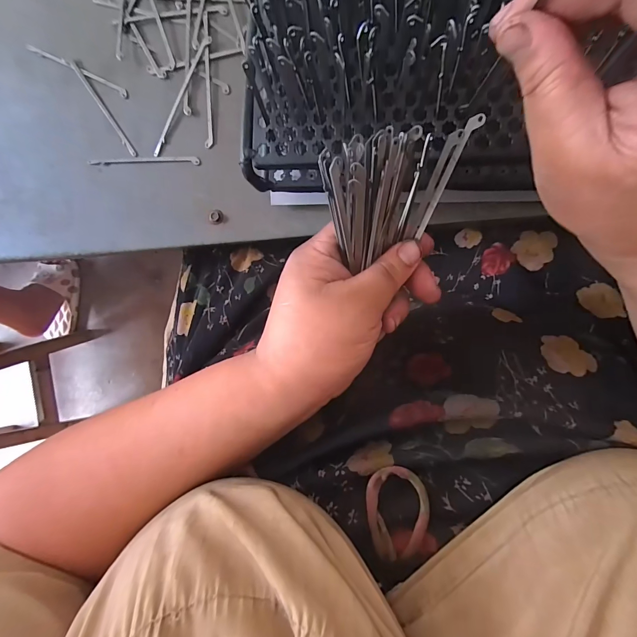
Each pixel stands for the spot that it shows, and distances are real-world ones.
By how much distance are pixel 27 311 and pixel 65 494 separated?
2.937ft

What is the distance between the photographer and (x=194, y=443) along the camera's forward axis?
0.19 m

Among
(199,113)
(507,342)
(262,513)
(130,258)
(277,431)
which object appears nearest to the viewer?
(262,513)

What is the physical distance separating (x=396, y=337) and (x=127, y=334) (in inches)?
34.85

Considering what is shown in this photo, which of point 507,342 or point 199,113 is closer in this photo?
point 507,342

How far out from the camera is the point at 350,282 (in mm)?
182

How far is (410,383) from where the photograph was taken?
0.733 ft

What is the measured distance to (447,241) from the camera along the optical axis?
336 mm

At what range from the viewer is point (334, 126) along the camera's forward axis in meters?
0.21

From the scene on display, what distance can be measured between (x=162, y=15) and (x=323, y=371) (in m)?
0.35

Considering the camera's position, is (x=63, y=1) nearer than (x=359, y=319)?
No

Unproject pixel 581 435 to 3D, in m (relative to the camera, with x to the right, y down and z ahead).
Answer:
(0.155, 0.069, 0.198)

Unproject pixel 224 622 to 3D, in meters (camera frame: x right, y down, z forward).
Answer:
(-0.033, 0.106, 0.118)

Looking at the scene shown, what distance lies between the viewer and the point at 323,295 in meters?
0.18

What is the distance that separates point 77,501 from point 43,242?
272mm

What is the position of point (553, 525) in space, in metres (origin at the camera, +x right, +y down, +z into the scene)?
(0.103, 0.091, 0.148)

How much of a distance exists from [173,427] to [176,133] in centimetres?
26.8

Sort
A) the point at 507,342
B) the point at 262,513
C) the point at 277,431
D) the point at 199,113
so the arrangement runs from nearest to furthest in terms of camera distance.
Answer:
1. the point at 262,513
2. the point at 277,431
3. the point at 507,342
4. the point at 199,113

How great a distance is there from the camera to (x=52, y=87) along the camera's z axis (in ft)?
1.05

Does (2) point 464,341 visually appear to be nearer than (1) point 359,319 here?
No

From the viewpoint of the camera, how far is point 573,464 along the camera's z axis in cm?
17.8

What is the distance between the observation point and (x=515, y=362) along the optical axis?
23.0 cm

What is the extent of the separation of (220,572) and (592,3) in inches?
9.61
